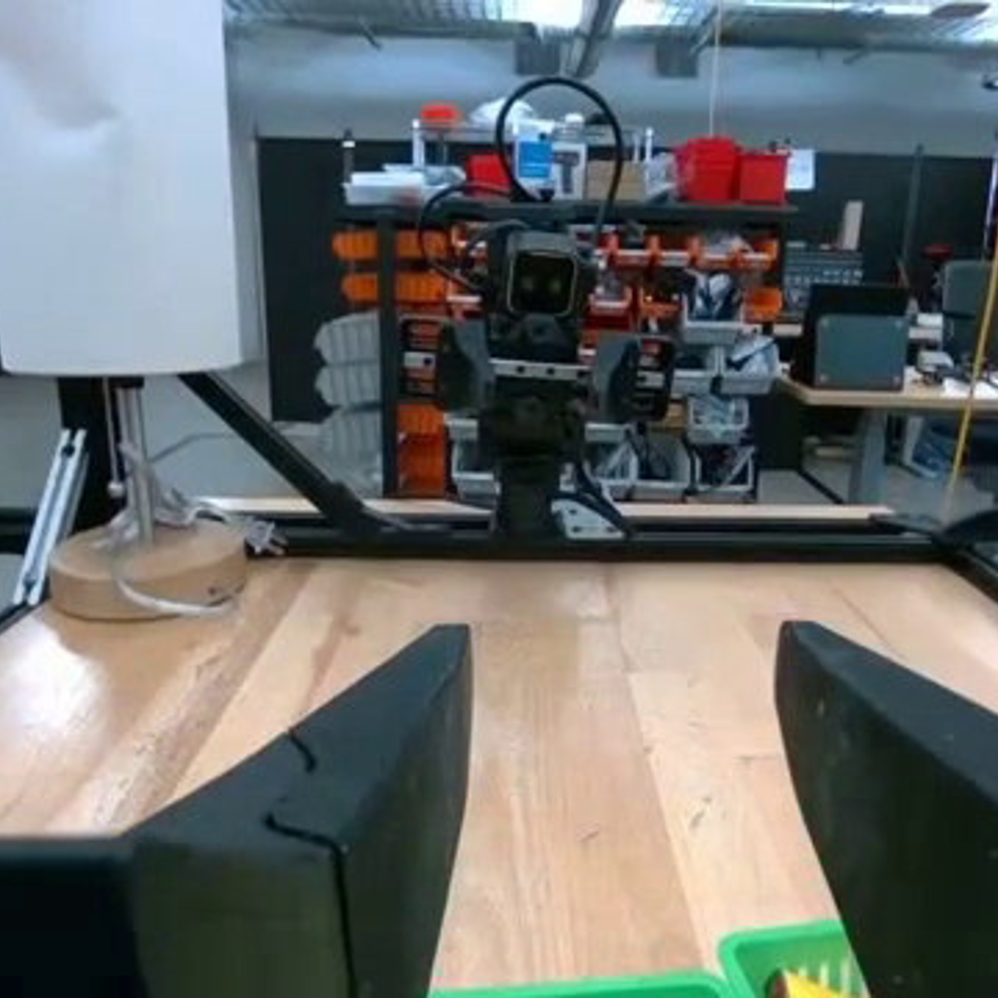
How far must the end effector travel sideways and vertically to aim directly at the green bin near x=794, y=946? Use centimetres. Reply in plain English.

The planar move that aligns the end effector with the green bin near x=794, y=946 is 6.6 centimetres right and 16.0 centimetres down.

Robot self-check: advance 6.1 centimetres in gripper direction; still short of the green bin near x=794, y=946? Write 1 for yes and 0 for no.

1

